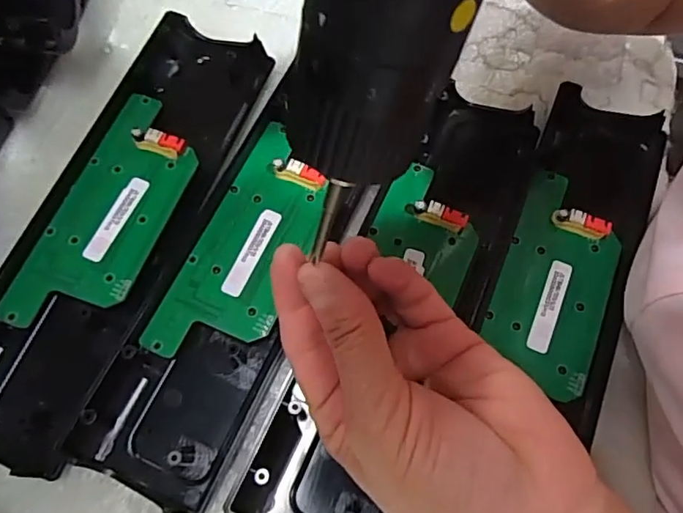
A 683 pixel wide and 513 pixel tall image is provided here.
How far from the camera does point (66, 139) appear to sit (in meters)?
0.304

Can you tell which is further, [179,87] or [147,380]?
[179,87]

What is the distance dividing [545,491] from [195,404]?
0.528ft

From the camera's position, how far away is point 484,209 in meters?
0.283

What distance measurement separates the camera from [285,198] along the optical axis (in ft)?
0.921

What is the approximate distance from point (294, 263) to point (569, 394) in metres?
0.155

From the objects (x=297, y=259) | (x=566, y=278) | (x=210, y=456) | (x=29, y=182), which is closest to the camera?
(x=297, y=259)

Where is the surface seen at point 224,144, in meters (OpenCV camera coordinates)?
(-0.066, -0.063, 0.297)

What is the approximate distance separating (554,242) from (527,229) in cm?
1.5

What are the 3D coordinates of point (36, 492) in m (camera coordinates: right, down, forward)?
(-0.135, 0.105, 0.237)

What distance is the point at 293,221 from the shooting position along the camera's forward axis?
277 mm

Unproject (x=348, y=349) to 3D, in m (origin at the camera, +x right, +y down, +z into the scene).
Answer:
(0.002, 0.029, 0.164)

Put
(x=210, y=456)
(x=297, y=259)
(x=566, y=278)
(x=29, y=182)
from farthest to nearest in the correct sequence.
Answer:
(x=29, y=182) > (x=566, y=278) > (x=210, y=456) > (x=297, y=259)

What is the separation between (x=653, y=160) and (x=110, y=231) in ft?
0.978

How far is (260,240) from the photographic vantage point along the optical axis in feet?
0.889

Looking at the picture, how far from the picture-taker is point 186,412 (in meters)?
0.248

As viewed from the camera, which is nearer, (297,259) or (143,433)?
(297,259)

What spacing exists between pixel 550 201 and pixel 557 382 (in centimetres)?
9.6

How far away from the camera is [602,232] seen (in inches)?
10.61

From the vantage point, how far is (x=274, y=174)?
0.934ft

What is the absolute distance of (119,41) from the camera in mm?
329

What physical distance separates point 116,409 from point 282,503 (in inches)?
3.42

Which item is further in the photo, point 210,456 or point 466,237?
point 466,237
